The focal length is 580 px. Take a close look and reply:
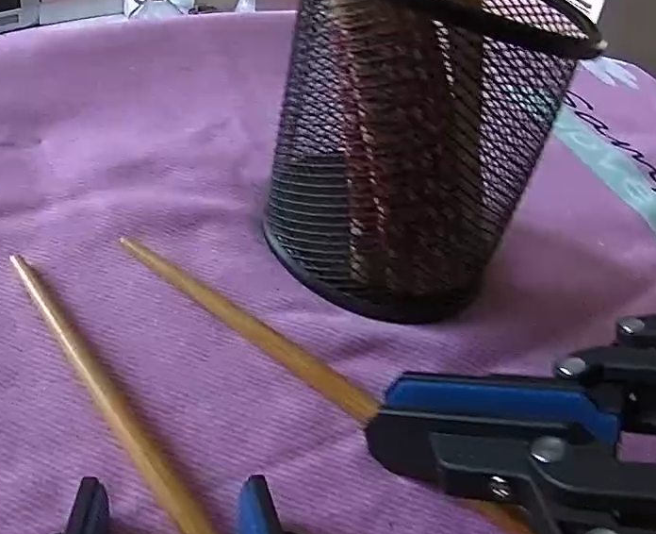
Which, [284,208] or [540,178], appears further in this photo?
[540,178]

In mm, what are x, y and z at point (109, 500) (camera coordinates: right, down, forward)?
(-47, 51, 114)

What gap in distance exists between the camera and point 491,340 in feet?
0.587

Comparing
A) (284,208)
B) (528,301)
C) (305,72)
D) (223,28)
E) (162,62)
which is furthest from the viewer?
(223,28)

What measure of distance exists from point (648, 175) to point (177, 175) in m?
0.276

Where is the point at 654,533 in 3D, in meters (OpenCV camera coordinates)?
(0.056, 0.039, 0.076)

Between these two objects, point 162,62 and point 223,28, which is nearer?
point 162,62

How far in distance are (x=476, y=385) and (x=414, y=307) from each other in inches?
1.79

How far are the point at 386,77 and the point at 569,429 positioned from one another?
0.086 metres

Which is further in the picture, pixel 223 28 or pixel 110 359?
pixel 223 28

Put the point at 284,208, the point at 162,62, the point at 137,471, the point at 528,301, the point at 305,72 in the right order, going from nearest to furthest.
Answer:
the point at 137,471, the point at 305,72, the point at 284,208, the point at 528,301, the point at 162,62

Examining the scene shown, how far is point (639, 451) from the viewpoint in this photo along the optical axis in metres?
0.165

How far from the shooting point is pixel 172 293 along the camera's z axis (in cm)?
16.1

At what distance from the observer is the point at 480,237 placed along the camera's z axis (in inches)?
6.49

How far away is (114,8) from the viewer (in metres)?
2.068

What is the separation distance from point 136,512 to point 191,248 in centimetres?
8.7

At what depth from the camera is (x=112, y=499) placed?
4.50 inches

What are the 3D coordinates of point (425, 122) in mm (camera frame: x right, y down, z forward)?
(24, -34, 135)

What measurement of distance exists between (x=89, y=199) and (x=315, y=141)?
8.2cm

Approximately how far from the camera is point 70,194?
0.598ft

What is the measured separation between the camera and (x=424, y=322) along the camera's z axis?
17.6 cm

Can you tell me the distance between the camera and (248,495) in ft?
0.365

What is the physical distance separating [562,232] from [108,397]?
0.633 ft
